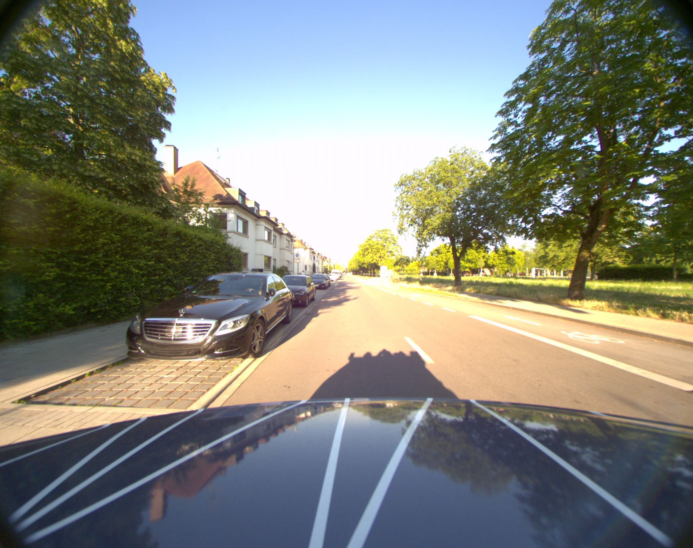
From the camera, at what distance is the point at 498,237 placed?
17.3 metres

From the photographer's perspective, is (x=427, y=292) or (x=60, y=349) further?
(x=427, y=292)

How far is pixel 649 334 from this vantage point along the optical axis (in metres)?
5.44

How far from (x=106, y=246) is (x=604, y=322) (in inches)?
511

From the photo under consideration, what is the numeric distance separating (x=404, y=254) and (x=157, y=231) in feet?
122

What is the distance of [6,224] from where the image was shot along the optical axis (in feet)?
13.4

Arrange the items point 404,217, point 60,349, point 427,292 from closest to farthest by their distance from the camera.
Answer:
point 60,349, point 427,292, point 404,217

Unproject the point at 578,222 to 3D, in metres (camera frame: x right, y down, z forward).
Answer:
(10.56, -2.46, 11.13)

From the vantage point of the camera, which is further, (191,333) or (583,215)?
(583,215)

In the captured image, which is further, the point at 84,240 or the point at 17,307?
the point at 84,240

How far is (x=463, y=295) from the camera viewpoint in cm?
1486

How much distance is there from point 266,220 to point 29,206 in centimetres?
2097

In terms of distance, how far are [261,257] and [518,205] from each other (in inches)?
844

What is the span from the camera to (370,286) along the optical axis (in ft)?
90.9

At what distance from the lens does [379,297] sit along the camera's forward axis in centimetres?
1553

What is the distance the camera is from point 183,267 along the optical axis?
8.68 m

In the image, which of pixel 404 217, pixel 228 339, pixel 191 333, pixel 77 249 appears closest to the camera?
pixel 191 333

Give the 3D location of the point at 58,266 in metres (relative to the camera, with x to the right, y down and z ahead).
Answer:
(-5.77, -0.20, 4.85)

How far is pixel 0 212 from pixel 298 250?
48993mm

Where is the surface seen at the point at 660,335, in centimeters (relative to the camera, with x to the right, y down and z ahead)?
(691, 129, 538)

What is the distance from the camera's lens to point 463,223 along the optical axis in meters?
15.6

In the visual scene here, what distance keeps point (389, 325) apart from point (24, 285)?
7.78m

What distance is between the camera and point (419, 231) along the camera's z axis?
19.9 meters
